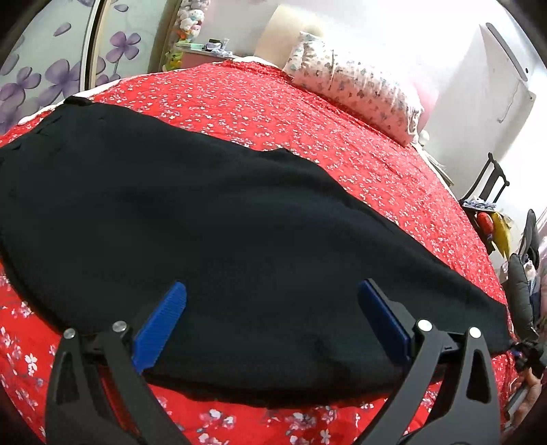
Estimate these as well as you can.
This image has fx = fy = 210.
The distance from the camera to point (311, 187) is 215 millimeters.
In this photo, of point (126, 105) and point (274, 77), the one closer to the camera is point (126, 105).
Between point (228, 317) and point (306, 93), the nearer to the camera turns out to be point (228, 317).
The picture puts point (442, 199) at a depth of 606 millimeters.
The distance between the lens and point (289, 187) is 202 millimeters.
